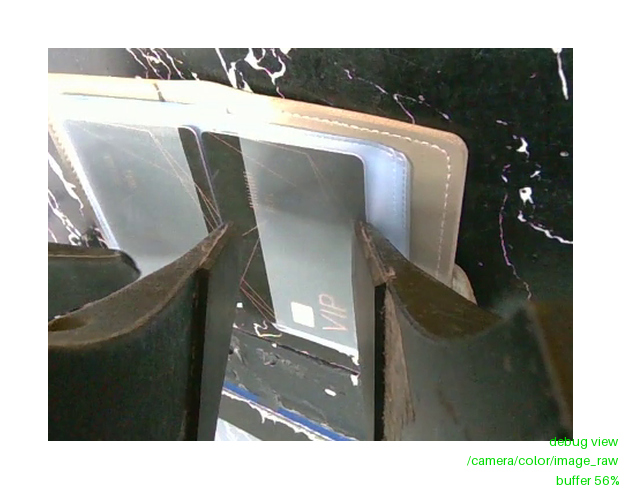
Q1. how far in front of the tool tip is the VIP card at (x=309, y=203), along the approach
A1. About 1.2 cm along the axis.

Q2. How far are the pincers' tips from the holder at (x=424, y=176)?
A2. About 4.3 cm from the holder at (x=424, y=176).

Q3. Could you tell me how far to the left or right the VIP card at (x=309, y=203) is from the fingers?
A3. 0.5 cm right, roughly.

